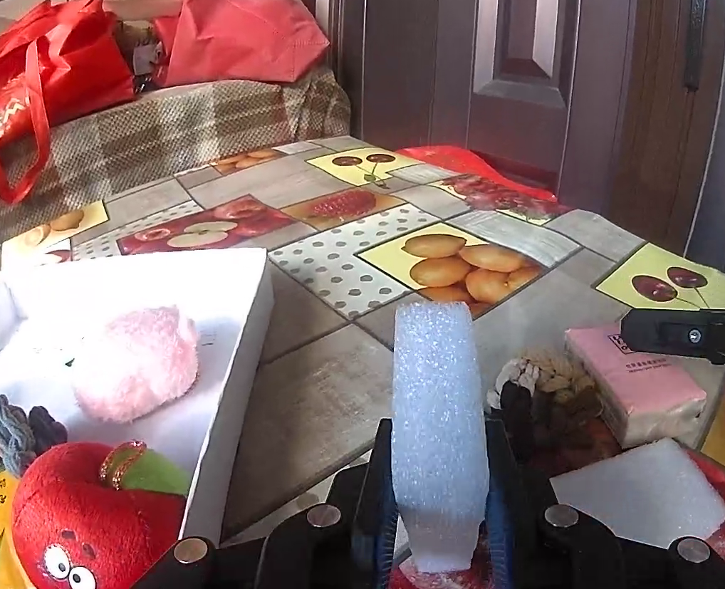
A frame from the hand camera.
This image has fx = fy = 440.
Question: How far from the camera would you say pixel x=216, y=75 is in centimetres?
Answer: 65.1 cm

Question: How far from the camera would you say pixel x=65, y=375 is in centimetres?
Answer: 23.5 cm

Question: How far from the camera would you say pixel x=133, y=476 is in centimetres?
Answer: 12.1 cm

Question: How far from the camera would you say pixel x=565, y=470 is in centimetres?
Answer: 16.8 cm

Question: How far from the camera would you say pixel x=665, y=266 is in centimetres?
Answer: 32.3 cm

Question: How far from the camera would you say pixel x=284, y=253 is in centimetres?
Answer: 36.2 cm

